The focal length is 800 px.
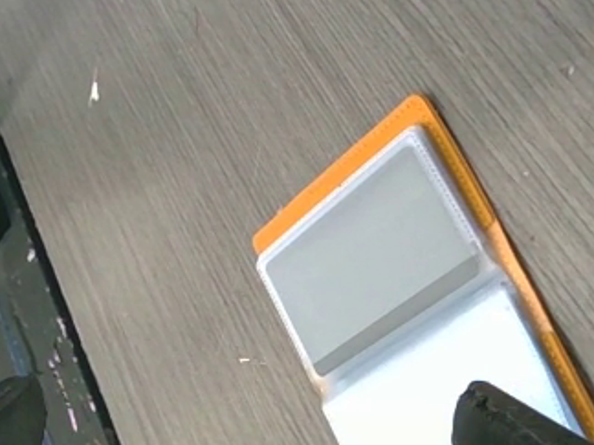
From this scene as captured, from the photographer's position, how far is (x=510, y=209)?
0.28 meters

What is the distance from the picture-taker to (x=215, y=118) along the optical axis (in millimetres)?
385

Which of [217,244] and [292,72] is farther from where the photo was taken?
[217,244]

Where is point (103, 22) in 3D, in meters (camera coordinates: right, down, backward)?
(-0.109, -0.112, -0.454)

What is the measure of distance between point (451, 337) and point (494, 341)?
0.63 inches

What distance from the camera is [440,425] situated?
10.89 inches

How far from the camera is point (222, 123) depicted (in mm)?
381

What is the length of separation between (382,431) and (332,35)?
16.1cm

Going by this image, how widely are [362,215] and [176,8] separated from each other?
0.17 metres

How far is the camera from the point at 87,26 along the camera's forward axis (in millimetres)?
466

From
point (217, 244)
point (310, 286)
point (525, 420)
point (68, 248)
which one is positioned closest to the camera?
point (525, 420)

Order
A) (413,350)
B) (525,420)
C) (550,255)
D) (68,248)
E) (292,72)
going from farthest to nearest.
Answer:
(68,248)
(292,72)
(413,350)
(550,255)
(525,420)

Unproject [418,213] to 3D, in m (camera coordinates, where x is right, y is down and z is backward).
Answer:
(0.043, -0.003, -0.287)

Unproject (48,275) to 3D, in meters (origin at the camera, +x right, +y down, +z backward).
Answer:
(-0.157, 0.034, -0.494)

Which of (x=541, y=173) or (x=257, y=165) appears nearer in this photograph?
(x=541, y=173)

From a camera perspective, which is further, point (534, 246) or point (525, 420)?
point (534, 246)

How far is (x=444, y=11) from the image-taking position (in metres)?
0.30

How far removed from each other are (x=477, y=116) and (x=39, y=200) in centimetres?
31.3

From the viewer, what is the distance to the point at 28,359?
19.91 inches

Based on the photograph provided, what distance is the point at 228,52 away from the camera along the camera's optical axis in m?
0.38

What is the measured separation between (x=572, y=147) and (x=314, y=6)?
13.3 centimetres

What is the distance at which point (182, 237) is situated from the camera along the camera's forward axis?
39.9 cm

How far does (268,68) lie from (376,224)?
10.2cm
